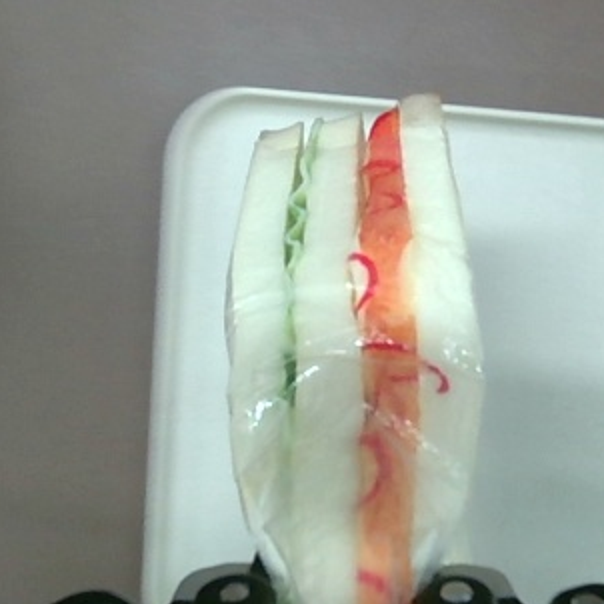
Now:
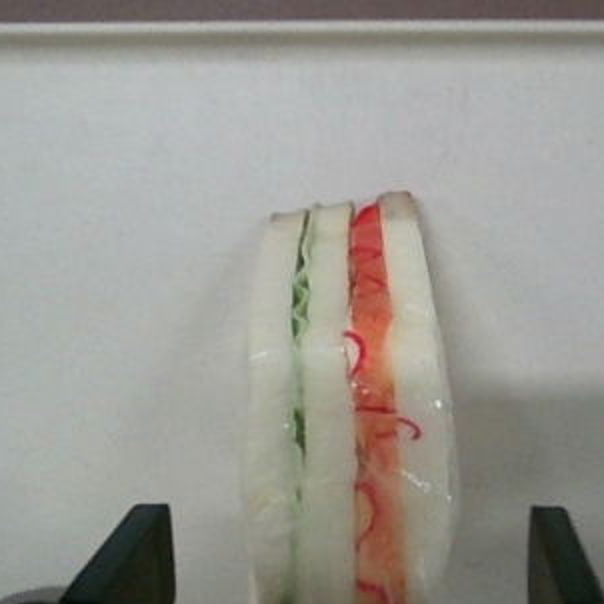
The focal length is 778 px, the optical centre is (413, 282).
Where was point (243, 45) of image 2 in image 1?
[540, 126]
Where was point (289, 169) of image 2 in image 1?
[562, 216]
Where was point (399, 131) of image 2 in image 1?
out of view
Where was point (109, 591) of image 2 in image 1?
on the gripper
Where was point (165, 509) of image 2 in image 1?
on the gripper
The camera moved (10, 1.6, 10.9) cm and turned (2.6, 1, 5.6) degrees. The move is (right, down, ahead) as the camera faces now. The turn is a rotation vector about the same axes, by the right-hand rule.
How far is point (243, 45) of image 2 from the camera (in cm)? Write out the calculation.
Same point in image 1: (540, 126)
Lens distortion: small
Corrected for the turn = (540, 126) rotated by (-2.6, -1, -5.6) degrees = (511, 152)
Parallax in x = 511 - 243 = 268 px
Pixels from centre = 511 - 413 = 98 px
Depth = (focal length * move right - pixels from centre * move ahead) / parallax = (778 * 10 - 98 * 10.9) / 268 = (7780 - 1068.2) / 268 = 6711.8 / 268 = 25.0 cm
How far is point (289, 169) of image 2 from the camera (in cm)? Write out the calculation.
Same point in image 1: (562, 216)
Lens distortion: small
Corrected for the turn = (562, 216) rotated by (-2.6, -1, -5.6) degrees = (542, 238)
Parallax in x = 542 - 289 = 253 px
Pixels from centre = 542 - 413 = 129 px
Depth = (focal length * move right - pixels from centre * move ahead) / parallax = (778 * 10 - 129 * 10.9) / 253 = (7780 - 1406.1) / 253 = 6373.9 / 253 = 25.2 cm
